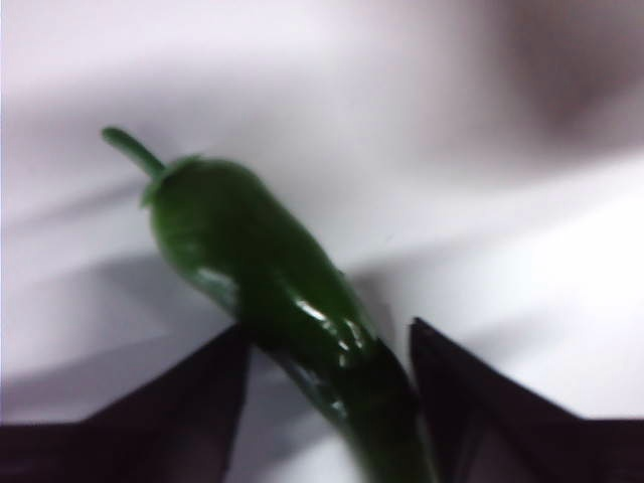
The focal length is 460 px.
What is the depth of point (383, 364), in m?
0.110
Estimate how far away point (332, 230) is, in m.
0.137
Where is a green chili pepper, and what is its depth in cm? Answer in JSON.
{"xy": [273, 282], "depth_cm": 10.6}
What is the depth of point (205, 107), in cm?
13.2
